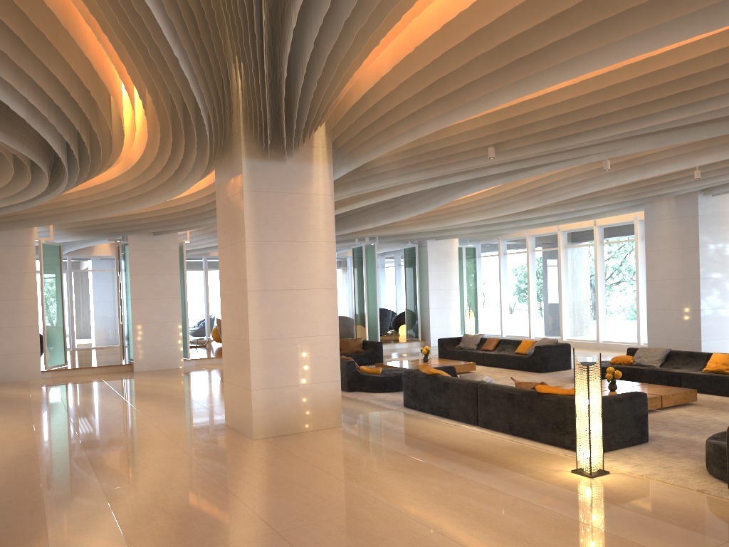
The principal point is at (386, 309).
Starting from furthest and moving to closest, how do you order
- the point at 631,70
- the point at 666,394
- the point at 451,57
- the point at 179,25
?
the point at 666,394 → the point at 631,70 → the point at 451,57 → the point at 179,25

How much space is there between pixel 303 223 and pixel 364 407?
10.6 feet

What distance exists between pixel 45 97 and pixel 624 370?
971 cm

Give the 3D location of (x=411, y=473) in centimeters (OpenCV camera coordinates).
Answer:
(25, 161, 620)

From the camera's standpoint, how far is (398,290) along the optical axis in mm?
27358

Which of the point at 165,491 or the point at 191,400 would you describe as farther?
the point at 191,400

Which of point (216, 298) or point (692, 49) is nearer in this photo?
point (692, 49)

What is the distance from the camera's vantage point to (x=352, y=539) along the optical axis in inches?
180

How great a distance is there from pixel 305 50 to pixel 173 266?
41.9 feet

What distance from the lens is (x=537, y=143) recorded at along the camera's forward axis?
7985mm

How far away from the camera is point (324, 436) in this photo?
7.98 meters

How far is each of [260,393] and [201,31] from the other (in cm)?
452

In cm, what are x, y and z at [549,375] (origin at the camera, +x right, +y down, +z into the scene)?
(330, 133, 1279)

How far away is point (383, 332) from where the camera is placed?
79.2ft

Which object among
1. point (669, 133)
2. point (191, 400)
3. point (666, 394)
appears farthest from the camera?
point (191, 400)

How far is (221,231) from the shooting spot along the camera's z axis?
346 inches

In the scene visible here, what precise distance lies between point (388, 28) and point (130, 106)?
17.2 ft

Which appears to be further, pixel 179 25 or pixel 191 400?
pixel 191 400

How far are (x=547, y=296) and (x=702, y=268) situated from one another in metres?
7.41

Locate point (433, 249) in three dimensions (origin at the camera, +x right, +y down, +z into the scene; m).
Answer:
(1.57, -2.00, 20.89)

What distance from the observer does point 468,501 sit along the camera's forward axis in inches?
210

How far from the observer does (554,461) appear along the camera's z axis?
648 cm

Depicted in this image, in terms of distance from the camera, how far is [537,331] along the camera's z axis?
20272 millimetres
